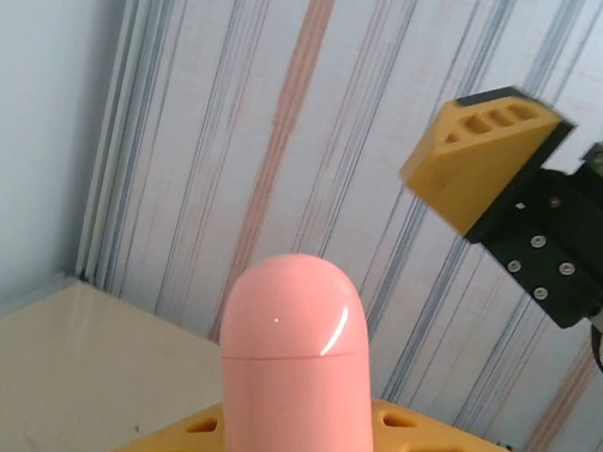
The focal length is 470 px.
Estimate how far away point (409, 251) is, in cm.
69.0
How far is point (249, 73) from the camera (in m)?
0.684
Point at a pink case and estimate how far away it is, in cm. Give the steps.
Position in the image: (293, 336)
Endpoints: (223, 402), (369, 396)
Apparent size = √((369 − 223)² + (402 − 396)²) = 146 px
Real size ≈ 2.1 cm
Depth = focal length × real size / apparent size = 470 × 2.1 / 146 = 6.8 cm
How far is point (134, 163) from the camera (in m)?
0.770
